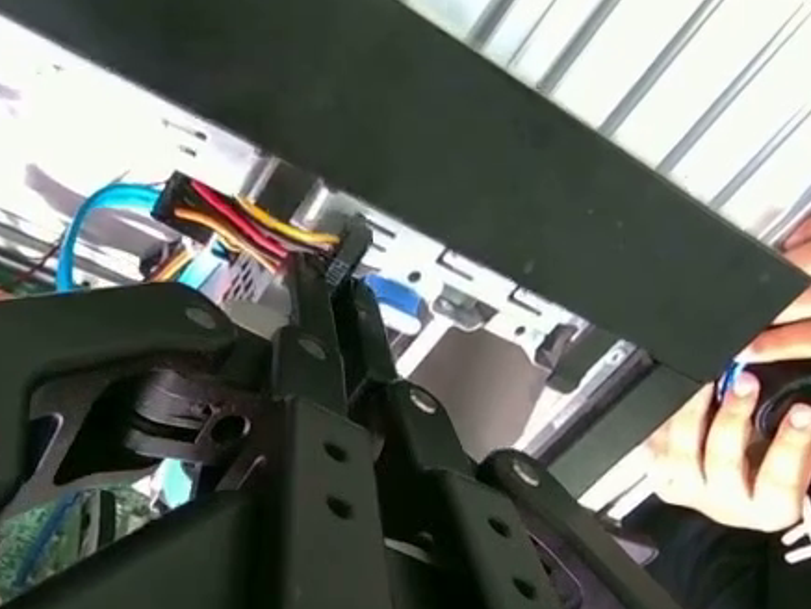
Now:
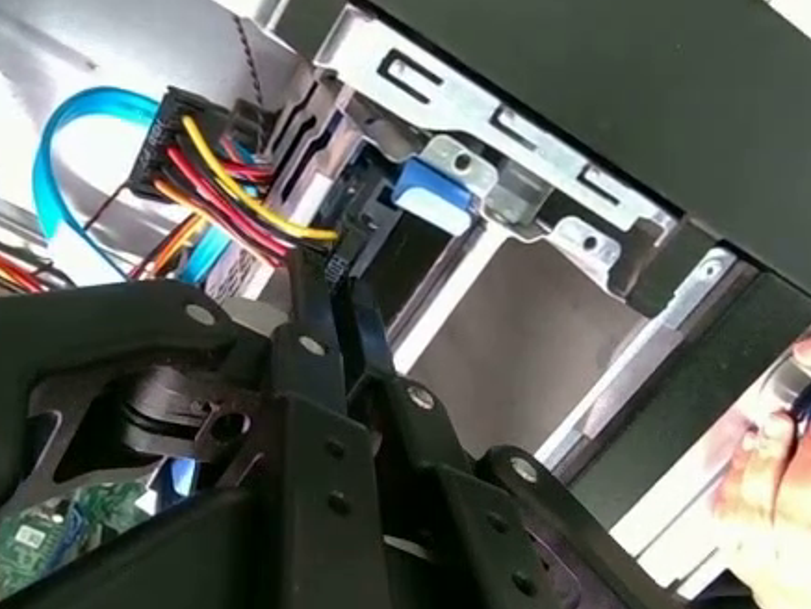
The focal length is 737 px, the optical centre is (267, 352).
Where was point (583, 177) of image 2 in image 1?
[512, 297]
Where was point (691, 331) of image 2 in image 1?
[602, 397]
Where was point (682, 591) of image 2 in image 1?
[613, 514]
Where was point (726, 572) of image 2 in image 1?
[653, 497]
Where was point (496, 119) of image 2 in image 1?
[441, 259]
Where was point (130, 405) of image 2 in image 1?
moved
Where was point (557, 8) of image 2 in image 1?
[491, 185]
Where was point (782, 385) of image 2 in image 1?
hidden
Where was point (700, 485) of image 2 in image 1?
hidden
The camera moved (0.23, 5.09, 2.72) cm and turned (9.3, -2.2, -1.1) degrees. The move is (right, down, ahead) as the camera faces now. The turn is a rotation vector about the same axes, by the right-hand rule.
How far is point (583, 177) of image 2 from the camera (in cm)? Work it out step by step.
Same point in image 1: (512, 297)
Lens distortion: small
With the camera's turn undone = (512, 297) rotated by (-9.3, 2.2, 1.1) degrees = (544, 422)
Parallax in y = 422 − 177 = 245 px
Pixels from centre = 422 − 352 = 70 px
Depth = (focal length × move down − pixels from centre × move ahead) / parallax = (737 × 5.09 − 70 × 2.72) / 245 = (3751.33 − 190.4) / 245 = 3560.93 / 245 = 14.5 cm
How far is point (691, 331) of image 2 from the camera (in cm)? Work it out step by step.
Same point in image 1: (602, 397)
Lens distortion: small
With the camera's turn undone = (602, 397) rotated by (-9.3, 2.2, 1.1) degrees = (643, 528)
Parallax in y = 528 − 331 = 197 px
Pixels from centre = 528 − 352 = 176 px
Depth = (focal length × move down − pixels from centre × move ahead) / parallax = (737 × 5.09 − 176 × 2.72) / 197 = (3751.33 − 478.72) / 197 = 3272.61 / 197 = 16.6 cm
